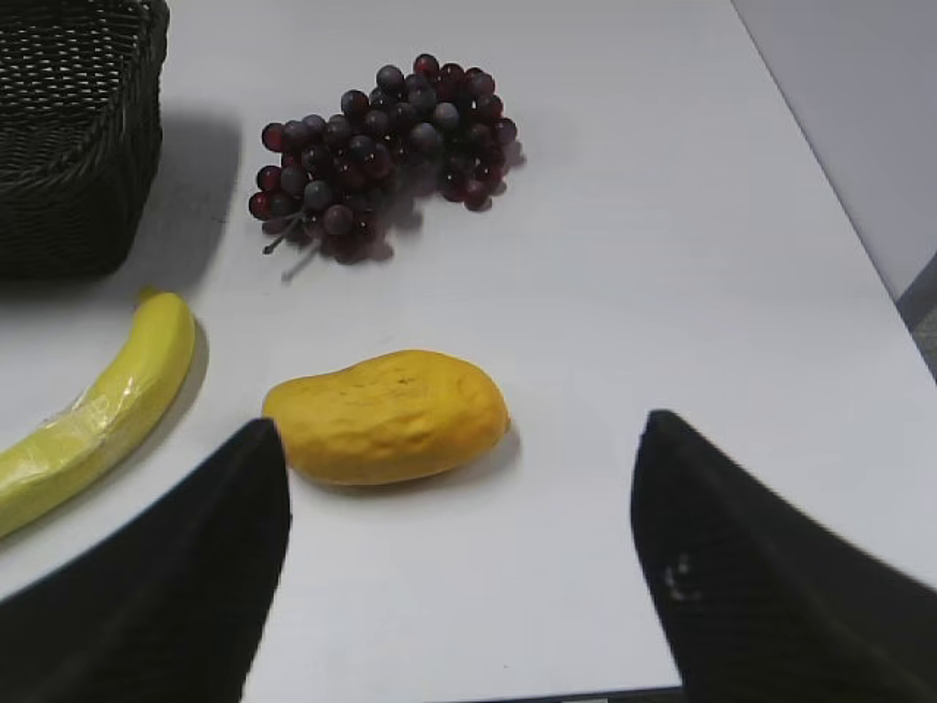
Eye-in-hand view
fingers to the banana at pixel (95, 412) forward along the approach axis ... 0.20 metres
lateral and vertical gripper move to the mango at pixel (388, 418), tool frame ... 0.03 metres left and 0.10 metres down
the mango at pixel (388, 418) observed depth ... 0.32 metres
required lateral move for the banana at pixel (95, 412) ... left
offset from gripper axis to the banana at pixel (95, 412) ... 0.17 metres left and 0.11 metres down
